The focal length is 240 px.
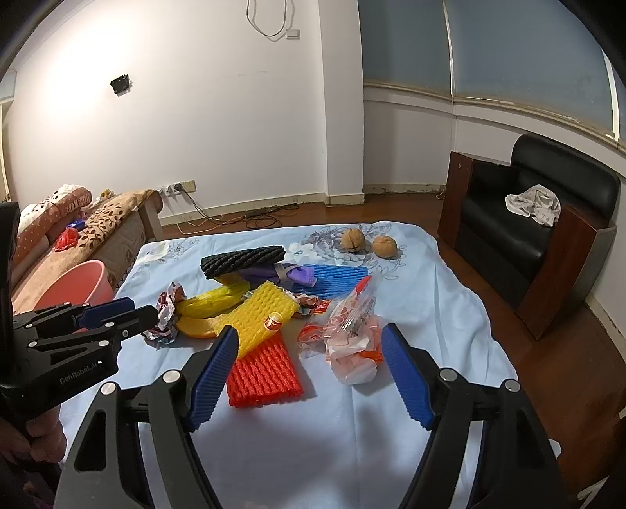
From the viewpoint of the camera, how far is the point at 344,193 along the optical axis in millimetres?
1744

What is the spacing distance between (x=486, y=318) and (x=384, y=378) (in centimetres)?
14.5

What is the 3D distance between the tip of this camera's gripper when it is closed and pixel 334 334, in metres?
0.06

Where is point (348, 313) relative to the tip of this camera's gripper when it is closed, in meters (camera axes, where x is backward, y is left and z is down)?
(-0.065, -0.029, 0.003)

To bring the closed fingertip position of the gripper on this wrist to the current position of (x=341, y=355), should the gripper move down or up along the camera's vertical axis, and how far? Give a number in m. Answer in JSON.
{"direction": "down", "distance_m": 0.033}

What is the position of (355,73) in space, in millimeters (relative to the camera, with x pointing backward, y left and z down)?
(-1216, -299, -1283)

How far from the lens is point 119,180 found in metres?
1.40

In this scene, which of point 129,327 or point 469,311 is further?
point 469,311

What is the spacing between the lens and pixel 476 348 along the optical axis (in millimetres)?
195

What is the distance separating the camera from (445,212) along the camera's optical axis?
3.927ft

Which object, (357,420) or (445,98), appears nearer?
(357,420)

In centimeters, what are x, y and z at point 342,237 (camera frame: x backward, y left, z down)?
(-36.5, -4.8, -4.4)

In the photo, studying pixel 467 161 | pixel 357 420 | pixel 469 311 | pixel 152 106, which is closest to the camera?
pixel 357 420

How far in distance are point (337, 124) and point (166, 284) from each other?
153.8 cm

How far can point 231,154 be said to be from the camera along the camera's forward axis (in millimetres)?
1529

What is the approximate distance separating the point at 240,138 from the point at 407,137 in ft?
4.47

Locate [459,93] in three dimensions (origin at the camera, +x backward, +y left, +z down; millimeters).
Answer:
(-1413, -1317, -1525)

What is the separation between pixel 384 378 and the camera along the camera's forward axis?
19.5 centimetres

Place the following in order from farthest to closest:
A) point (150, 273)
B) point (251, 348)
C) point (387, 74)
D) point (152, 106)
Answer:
point (387, 74), point (152, 106), point (150, 273), point (251, 348)

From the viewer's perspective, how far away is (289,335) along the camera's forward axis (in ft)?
0.80

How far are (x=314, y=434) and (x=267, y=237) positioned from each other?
0.31m

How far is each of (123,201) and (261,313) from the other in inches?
36.05

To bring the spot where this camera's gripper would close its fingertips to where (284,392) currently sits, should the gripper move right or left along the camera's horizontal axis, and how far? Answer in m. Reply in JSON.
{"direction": "left", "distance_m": 0.022}

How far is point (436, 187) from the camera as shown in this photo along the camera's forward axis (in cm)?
204.0

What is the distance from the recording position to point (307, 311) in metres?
0.26

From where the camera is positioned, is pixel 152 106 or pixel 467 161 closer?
pixel 467 161

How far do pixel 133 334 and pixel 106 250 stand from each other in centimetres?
70.2
